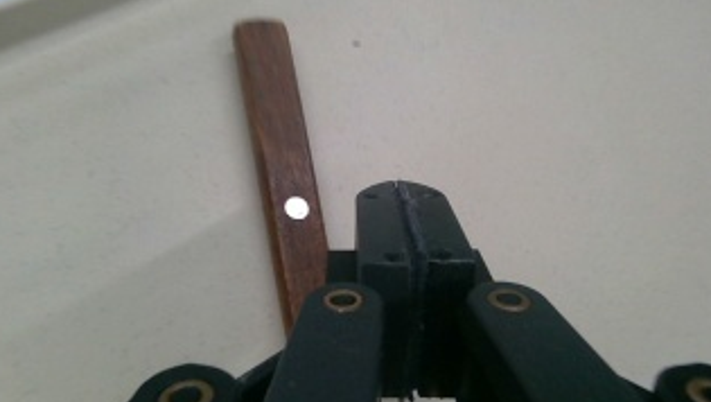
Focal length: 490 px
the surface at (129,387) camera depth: 112 millimetres
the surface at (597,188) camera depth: 171 millimetres
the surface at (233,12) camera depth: 158 millimetres
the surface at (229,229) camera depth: 131 millimetres
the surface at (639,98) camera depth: 194 millimetres
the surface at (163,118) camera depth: 138 millimetres
